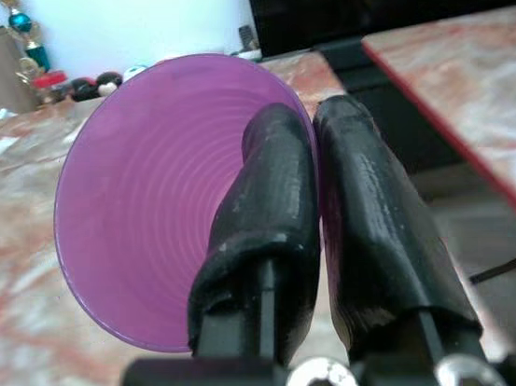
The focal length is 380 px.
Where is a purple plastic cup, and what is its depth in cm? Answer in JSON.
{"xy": [154, 161], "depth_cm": 12.1}
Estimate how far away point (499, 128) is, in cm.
37.3
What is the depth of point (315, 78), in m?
0.65
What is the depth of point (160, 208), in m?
0.12
